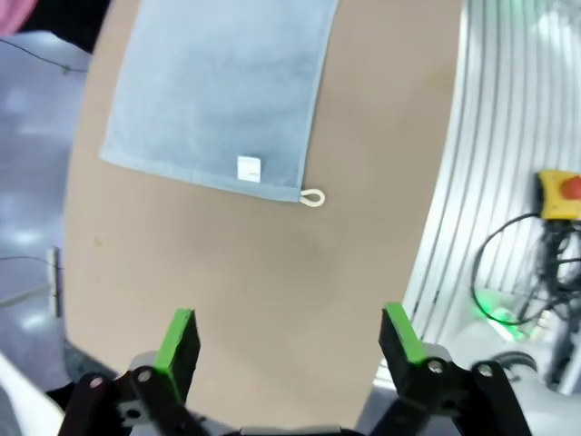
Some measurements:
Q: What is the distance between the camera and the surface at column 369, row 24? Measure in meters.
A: Estimated at 0.372 m.
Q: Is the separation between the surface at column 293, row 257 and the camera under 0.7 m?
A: yep
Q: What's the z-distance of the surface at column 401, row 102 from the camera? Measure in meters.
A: Close to 0.377 m.
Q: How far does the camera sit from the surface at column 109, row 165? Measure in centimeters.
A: I'd estimate 48.6 cm.
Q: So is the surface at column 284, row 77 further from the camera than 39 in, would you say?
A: nope
